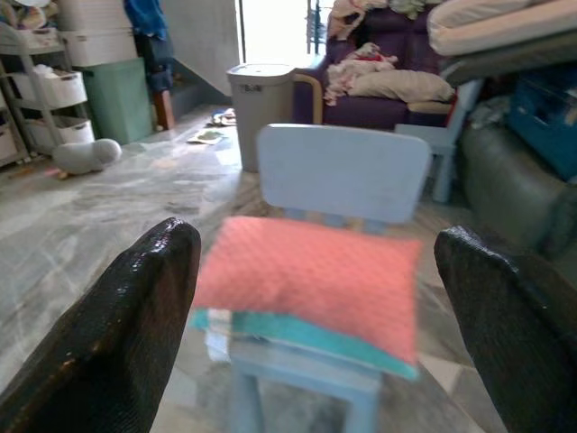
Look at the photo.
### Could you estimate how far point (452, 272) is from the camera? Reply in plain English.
The depth of point (452, 272) is 9.2 cm.

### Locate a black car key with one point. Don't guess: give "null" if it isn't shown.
null

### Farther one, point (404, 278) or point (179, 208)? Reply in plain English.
Ranking point (404, 278) and point (179, 208) by depth, the farther comes out as point (179, 208).

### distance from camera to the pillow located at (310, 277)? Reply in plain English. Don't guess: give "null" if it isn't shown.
The camera sees the pillow located at (310, 277) at a depth of 64.1 cm.

